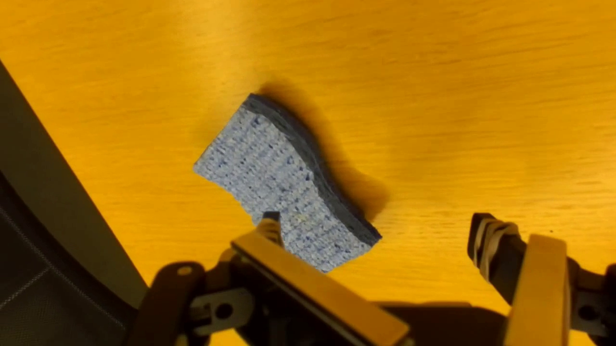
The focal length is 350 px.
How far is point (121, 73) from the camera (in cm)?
22.6
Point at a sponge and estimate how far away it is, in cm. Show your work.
Position in the image: (262, 161)
Edges: (225, 126), (366, 251)
Size in the image = √((366 - 225)² + (251 - 126)²) = 188 px
True size ≈ 10.5 cm
Depth = focal length × true size / size in the image = 350 × 10.5 / 188 = 19.5 cm
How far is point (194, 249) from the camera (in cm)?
29.3
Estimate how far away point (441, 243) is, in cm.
21.7
